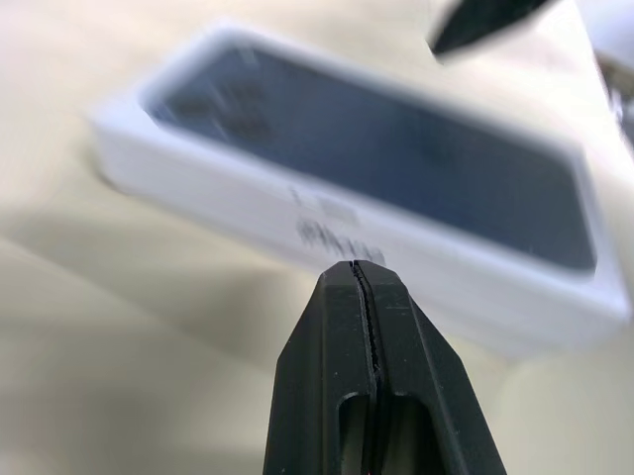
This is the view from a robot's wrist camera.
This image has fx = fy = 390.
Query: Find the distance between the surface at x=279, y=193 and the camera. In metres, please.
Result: About 0.112 metres
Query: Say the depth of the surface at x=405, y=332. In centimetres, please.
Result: About 6.6 centimetres
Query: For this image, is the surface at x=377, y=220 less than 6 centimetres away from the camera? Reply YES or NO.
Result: NO
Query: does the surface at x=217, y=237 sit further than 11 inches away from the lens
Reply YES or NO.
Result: NO
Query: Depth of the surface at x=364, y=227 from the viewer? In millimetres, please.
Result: About 110 millimetres
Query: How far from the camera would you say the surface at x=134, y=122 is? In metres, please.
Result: About 0.117 metres
